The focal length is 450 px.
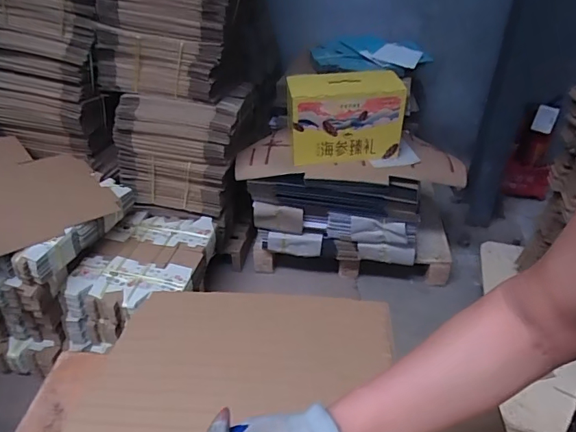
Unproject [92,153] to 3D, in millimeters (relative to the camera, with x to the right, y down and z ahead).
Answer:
(-786, -253, 1790)

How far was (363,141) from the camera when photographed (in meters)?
1.655

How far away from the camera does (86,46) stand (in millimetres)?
1575

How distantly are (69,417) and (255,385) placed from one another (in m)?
0.254

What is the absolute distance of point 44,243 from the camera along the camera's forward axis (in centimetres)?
133.7

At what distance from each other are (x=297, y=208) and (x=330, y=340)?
41.74 inches

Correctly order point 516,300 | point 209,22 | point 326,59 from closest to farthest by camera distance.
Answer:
point 516,300
point 209,22
point 326,59

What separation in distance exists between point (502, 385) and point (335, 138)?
132.3 centimetres

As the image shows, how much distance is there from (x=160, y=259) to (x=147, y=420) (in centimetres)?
105.8

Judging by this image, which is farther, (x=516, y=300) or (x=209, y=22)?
(x=209, y=22)

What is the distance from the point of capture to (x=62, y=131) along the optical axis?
5.587 feet

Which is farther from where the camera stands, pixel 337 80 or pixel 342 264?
pixel 342 264

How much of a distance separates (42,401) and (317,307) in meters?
0.436

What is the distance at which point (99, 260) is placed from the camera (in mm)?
1558

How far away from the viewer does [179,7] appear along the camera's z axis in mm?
1476

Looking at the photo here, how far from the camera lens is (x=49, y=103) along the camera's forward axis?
1.660 meters

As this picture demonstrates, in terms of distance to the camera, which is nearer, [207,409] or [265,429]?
[265,429]

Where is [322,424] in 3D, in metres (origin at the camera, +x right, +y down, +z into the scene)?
(0.031, 0.186, 0.399)

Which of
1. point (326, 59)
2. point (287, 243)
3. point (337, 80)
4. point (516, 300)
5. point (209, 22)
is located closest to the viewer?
point (516, 300)

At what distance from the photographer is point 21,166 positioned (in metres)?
1.597

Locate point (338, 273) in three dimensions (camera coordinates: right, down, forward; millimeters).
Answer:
(223, 254, 1983)

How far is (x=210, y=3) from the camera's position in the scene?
1458mm

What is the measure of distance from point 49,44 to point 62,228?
0.690 meters
